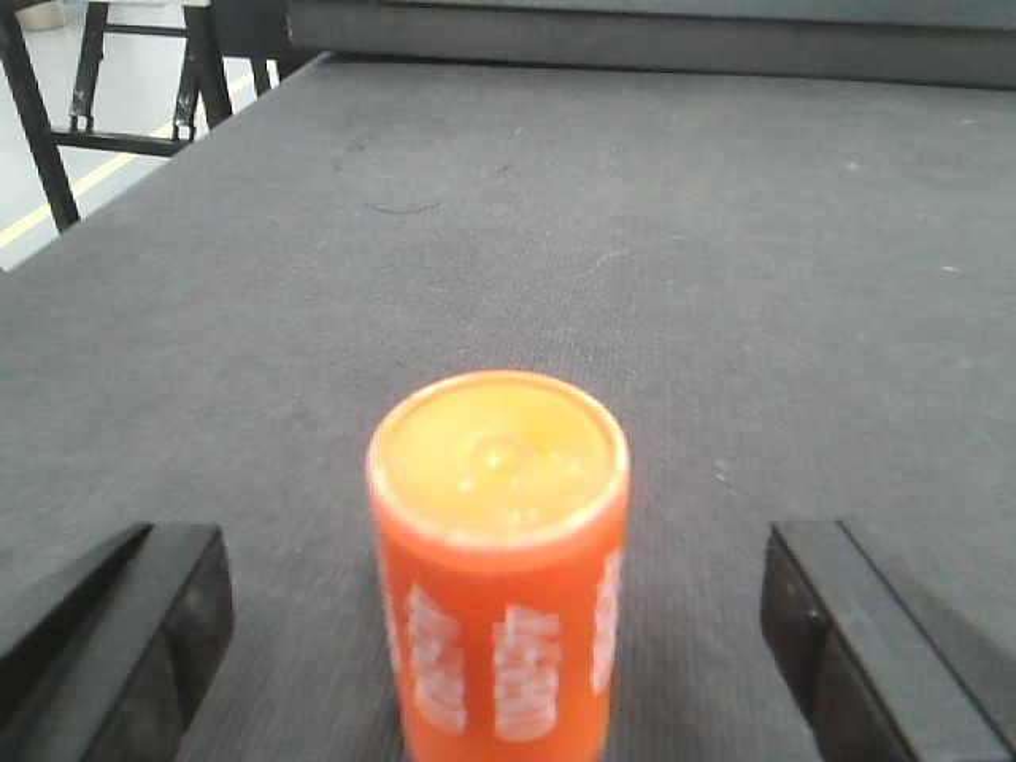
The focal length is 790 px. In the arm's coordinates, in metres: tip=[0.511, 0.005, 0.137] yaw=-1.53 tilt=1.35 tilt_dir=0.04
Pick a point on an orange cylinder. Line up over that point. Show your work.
Orange cylinder: at (499, 469)
Going straight down, the gripper lands at: (494, 543)
Gap right in the image ≈ 0.001 m
Gap up in the image ≈ 0.015 m
Image right, in the arm's axes = (cos(yaw), sin(yaw)) = (cos(-1.53), sin(-1.53)) = (0.041, -0.999)
Image up, in the arm's axes = (-sin(yaw), cos(yaw)) = (0.999, 0.041)
Move = gap right × image right + gap up × image up = 0.001 × (0.041, -0.999) + 0.015 × (0.999, 0.041) = (0.015, 0.000) m
Target = tip + move = (0.511, 0.005) + (0.015, 0.000) = (0.526, 0.005) m
Distance to move = √(0.015² + 0.000²) = 0.015 m
Already lined up (within 0.02 m)? 0.015 < 0.02, so yes
